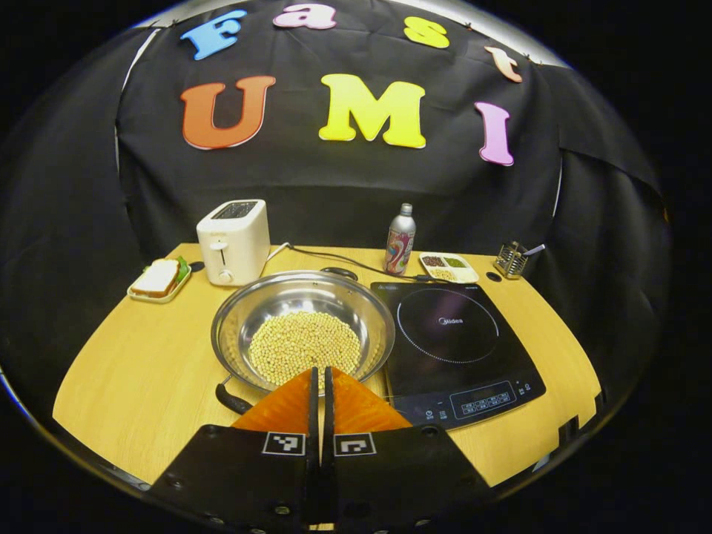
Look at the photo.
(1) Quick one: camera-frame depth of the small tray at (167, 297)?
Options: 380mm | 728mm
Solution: 380mm
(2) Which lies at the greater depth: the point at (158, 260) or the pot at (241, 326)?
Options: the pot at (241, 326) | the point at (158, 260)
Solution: the point at (158, 260)
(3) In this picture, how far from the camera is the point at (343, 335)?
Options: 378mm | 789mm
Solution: 378mm
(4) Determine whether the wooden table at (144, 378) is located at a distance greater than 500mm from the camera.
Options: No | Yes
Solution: No
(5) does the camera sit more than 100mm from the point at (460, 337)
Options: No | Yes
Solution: Yes
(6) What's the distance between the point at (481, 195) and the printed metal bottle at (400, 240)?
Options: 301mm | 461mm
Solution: 461mm
